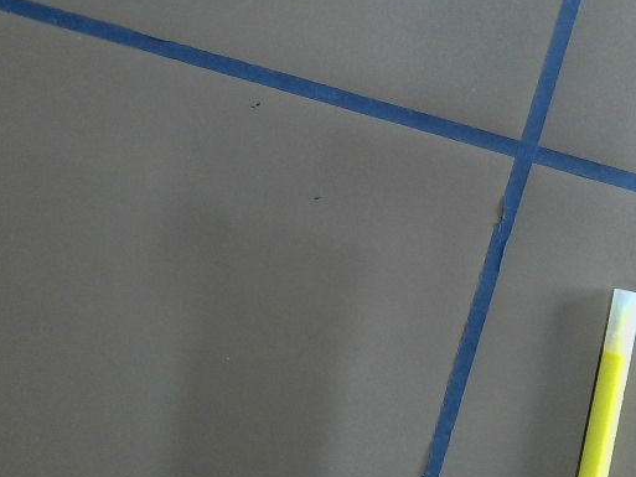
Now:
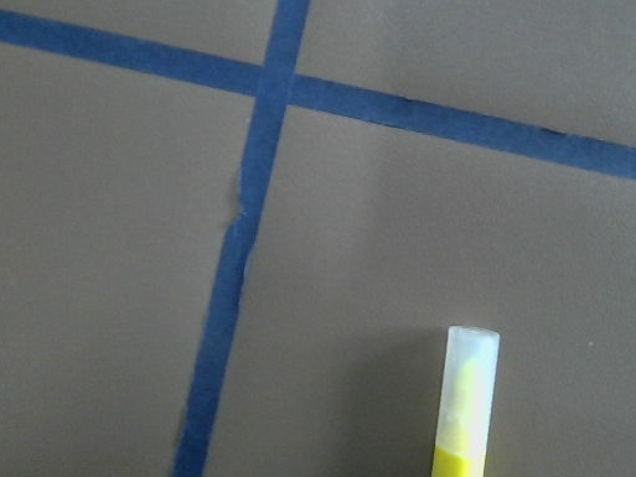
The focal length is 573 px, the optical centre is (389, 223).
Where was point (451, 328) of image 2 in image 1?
[615, 289]
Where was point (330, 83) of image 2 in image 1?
[556, 152]
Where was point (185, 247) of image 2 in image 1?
[472, 235]
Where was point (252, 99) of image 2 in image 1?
[513, 159]
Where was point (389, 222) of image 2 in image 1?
[584, 229]
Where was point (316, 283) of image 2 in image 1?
[542, 259]
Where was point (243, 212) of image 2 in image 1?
[504, 218]
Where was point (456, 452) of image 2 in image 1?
[617, 353]
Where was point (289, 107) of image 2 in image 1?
[533, 164]
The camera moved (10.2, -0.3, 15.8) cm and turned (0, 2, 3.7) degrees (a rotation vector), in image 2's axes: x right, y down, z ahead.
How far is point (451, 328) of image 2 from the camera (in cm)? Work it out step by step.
In image 1: (615, 289)
Lens distortion: small
With the camera's turn undone = (615, 289) rotated by (0, -2, -3.7) degrees = (596, 274)
Shift in x = 596 - 451 = 145 px
Pixels from centre = 596 - 389 = 207 px
Depth = (focal length * move right - pixels from centre * move ahead) / shift = (573 * 10.2 - 207 * 15.8) / 145 = (5844.6 - 3270.6) / 145 = 2574 / 145 = 17.8 cm
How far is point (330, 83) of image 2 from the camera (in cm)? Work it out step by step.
In image 1: (556, 152)
Lens distortion: small
With the camera's turn undone = (556, 152) rotated by (0, -2, -3.7) degrees = (530, 143)
Shift in x = 530 - 330 = 200 px
Pixels from centre = 530 - 389 = 141 px
Depth = (focal length * move right - pixels from centre * move ahead) / shift = (573 * 10.2 - 141 * 15.8) / 200 = (5844.6 - 2227.8) / 200 = 3616.8 / 200 = 18.1 cm
